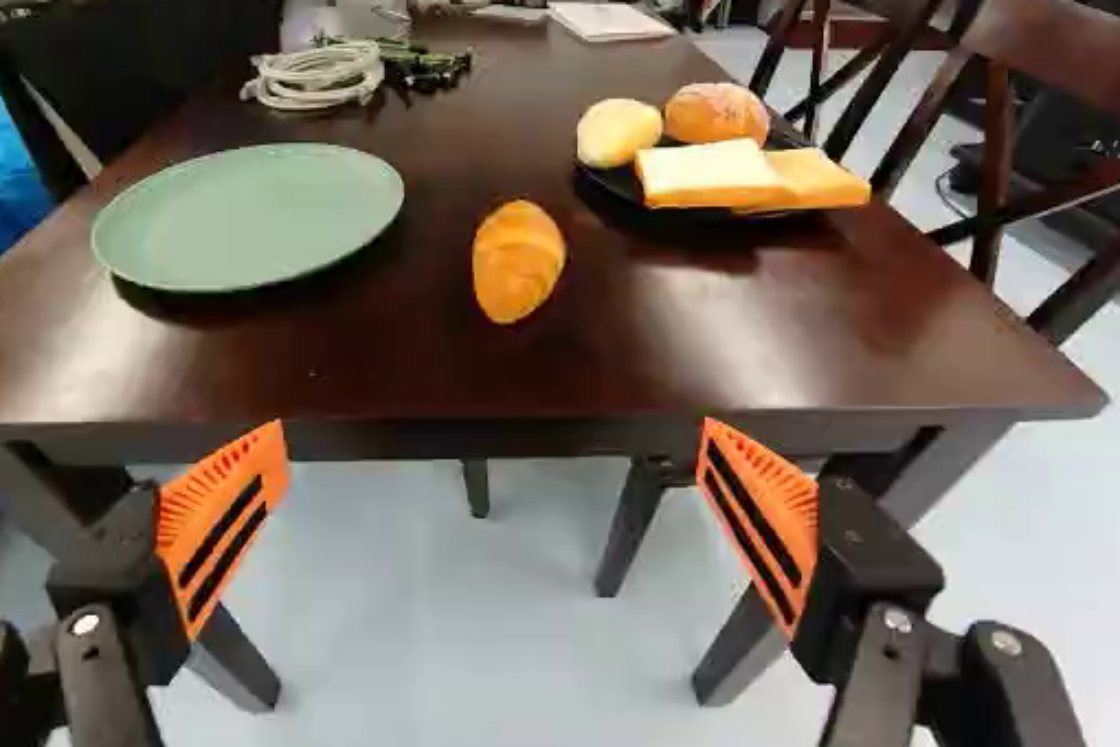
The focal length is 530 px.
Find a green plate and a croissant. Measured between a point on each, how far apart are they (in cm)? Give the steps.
Green plate: pixel (251, 216), depth: about 46.7 cm
Croissant: pixel (519, 262), depth: about 35.8 cm
Difference across the image: about 23.8 cm
Depth difference = 46.7 - 35.8 = 10.9 cm
Straight-line distance = sqrt(difference across the image^2 + depth difference^2) = sqrt(23.8^2 + 10.9^2) = 26.2 cm
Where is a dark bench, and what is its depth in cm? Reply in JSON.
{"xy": [646, 335], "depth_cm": 35.7}
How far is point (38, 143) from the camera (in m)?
0.535
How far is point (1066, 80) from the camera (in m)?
0.531
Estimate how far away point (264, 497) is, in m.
0.167
